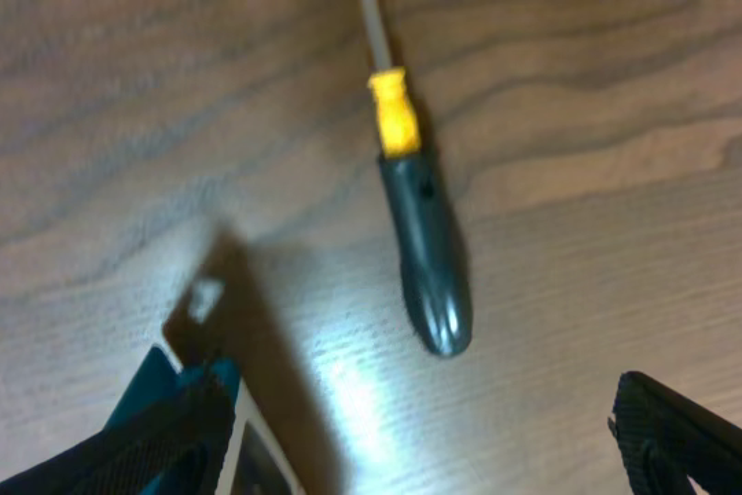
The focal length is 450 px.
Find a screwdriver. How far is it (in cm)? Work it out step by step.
Pixel: (428, 234)
Opposite edges: (394, 65), (449, 356)
Size in pixels = √((449 - 394)² + (356 - 65)²) = 296 px
Actual size ≈ 9.7 cm
Distance from the camera = focal length × actual size / size in pixels = 450 × 9.7 / 296 = 14.7 cm
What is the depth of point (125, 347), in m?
0.159
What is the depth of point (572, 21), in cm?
13.7
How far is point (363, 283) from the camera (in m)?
0.163
